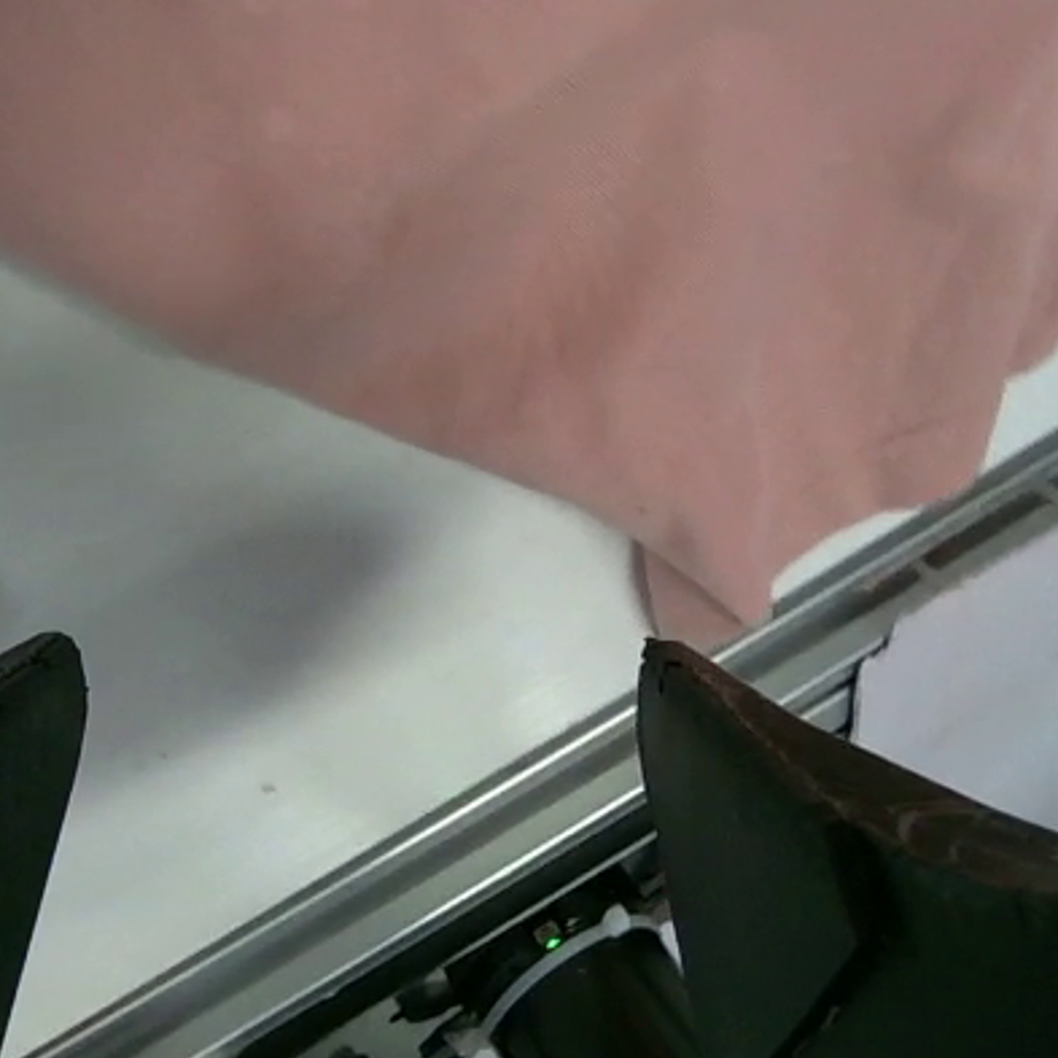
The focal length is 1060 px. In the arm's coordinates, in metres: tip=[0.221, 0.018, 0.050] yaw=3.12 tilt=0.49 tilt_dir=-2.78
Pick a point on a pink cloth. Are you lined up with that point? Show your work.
Pink cloth: at (679, 208)
Where the gripper would land: (257, 501)
Error right in the image ≈ 0.076 m
Error up in the image ≈ 0.039 m
Image right, in the arm's axes = (cos(yaw), sin(yaw)) = (cos(3.12), sin(3.12)) = (-1.000, 0.022)
Image up, in the arm's axes = (-sin(yaw), cos(yaw)) = (-0.022, -1.000)
Move = error right × image right + error up × image up = 0.076 × (-1.000, 0.022) + 0.039 × (-0.022, -1.000) = (-0.077, -0.037) m
New position = tip + move = (0.221, 0.018) + (-0.077, -0.037) = (0.144, -0.019) m
Distance to move = √((-0.077)² + (-0.037)²) = 0.085 m
Lined up (within 0.02 m)? 0.085 ≥ 0.02, so no
